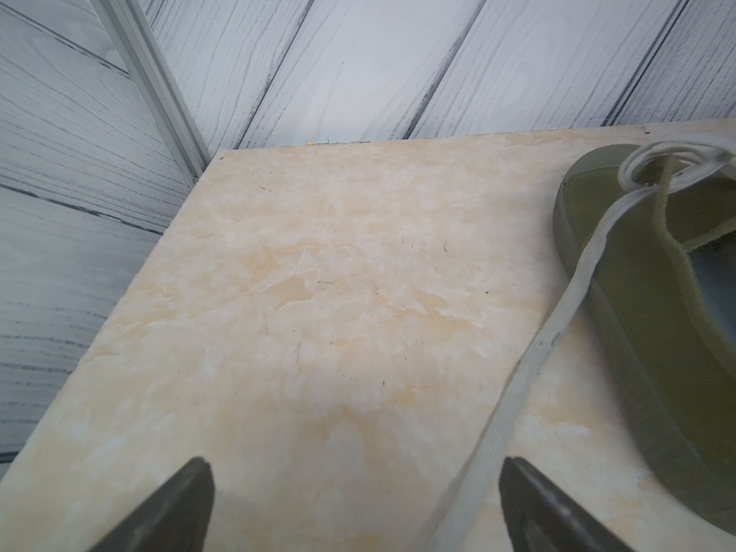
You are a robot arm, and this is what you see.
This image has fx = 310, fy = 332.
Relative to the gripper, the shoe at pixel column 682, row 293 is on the right.
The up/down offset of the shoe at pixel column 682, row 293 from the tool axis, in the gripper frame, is 2.1cm up.
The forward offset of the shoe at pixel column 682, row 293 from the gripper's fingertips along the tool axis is 6.8cm.
